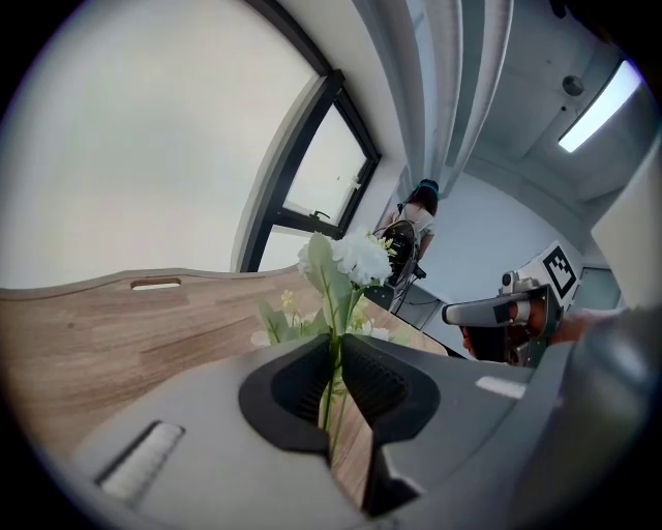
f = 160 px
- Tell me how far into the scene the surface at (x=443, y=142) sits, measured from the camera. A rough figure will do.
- Looks like 92cm.
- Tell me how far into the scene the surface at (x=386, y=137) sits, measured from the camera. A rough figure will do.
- Looks like 99cm.
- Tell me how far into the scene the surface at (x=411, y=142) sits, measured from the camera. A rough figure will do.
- Looks like 109cm.
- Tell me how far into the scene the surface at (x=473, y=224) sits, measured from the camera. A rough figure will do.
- Looks like 165cm.
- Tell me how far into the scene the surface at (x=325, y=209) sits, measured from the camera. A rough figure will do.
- Looks like 125cm.
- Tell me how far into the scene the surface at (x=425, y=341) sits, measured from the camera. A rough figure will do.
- Looks like 53cm.
